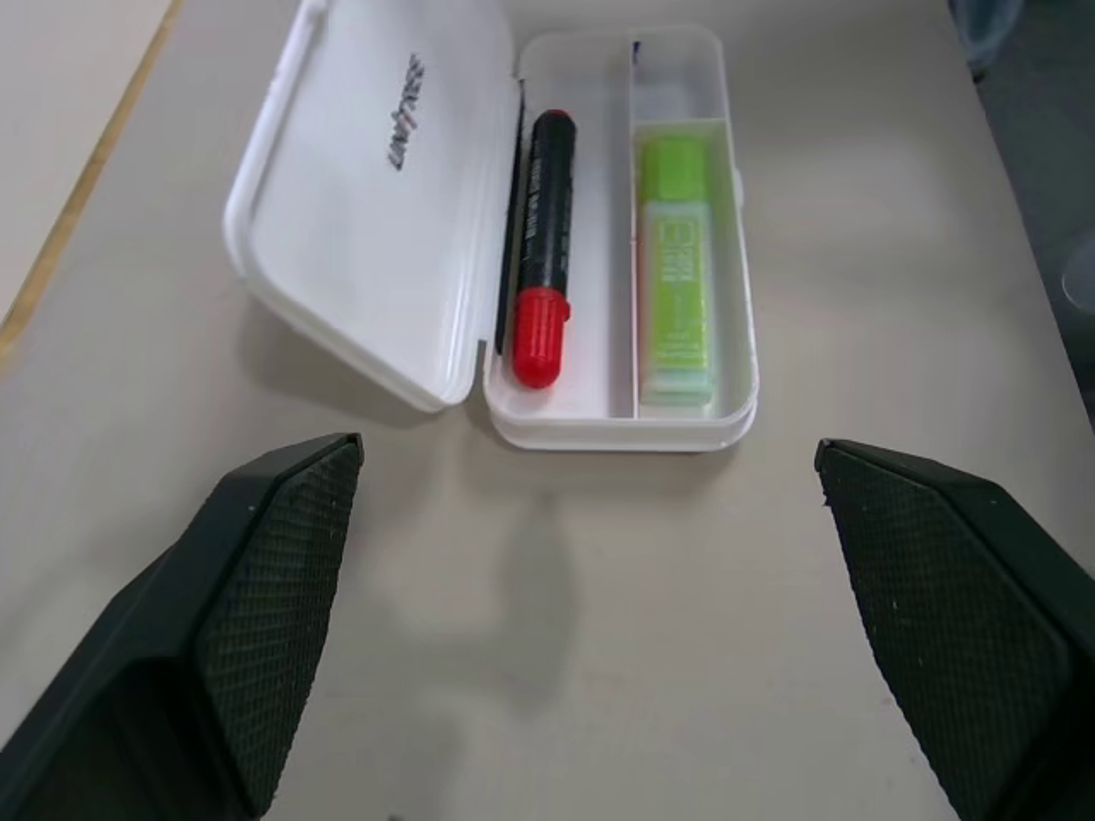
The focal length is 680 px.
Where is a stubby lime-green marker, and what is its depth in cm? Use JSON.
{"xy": [674, 289], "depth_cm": 23.4}
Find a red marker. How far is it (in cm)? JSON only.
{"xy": [541, 308], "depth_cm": 22.8}
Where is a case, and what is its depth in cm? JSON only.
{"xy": [404, 153], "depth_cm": 20.1}
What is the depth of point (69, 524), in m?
0.222
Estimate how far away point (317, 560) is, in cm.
8.3
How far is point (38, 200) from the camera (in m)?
0.310
